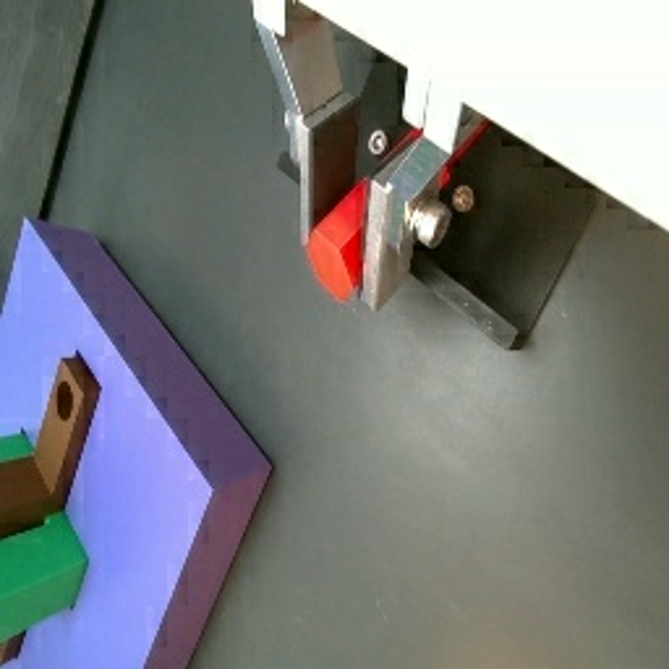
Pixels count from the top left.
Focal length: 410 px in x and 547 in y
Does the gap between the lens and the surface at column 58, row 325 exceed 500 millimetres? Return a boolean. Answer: False
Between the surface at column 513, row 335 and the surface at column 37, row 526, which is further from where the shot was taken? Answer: The surface at column 37, row 526.
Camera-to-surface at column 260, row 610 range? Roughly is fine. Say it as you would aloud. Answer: Two hundred fifty-five millimetres.
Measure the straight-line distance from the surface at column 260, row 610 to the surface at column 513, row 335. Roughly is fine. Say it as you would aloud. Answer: Two hundred two millimetres.
